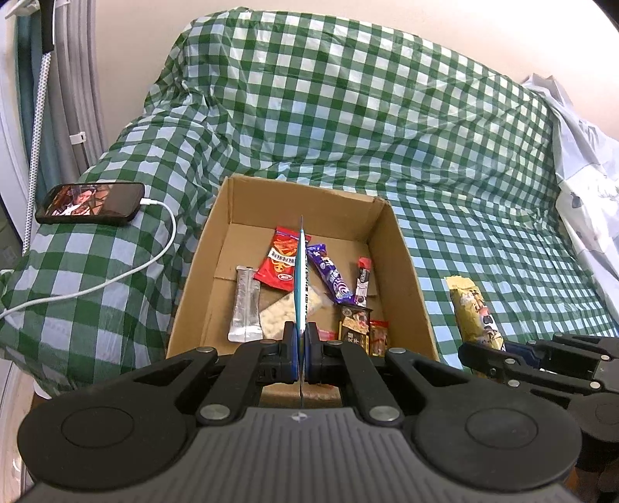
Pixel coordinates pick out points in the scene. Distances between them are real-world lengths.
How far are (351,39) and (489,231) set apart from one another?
2.107 ft

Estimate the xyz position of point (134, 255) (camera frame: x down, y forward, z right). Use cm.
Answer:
(-0.4, 30.4, -20.0)

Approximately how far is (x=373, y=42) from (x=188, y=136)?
51.0cm

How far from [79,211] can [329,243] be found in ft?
1.364

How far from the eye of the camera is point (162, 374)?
75mm

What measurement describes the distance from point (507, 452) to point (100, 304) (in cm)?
32.1

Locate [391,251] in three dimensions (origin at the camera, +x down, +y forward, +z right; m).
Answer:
(-0.010, 0.439, 0.142)

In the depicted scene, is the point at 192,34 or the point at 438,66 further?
the point at 438,66

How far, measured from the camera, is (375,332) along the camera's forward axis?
0.394m

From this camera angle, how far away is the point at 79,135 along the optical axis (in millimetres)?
549

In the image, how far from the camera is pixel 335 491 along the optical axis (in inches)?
1.44

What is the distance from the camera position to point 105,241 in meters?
0.281

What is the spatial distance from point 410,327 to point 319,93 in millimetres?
580

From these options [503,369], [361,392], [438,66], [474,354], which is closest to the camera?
[361,392]

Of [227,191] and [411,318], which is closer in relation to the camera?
[411,318]

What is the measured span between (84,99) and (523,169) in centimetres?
148.7

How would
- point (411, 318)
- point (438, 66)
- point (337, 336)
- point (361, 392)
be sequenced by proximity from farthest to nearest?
1. point (438, 66)
2. point (337, 336)
3. point (411, 318)
4. point (361, 392)

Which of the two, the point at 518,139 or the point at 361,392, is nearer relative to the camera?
the point at 361,392

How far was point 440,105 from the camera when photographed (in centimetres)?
64.6

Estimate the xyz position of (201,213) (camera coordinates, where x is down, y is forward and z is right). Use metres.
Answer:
(-0.087, 0.526, -0.192)

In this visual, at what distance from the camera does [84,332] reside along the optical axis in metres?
0.212

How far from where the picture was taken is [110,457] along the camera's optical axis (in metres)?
0.036

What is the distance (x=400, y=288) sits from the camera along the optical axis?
394 mm
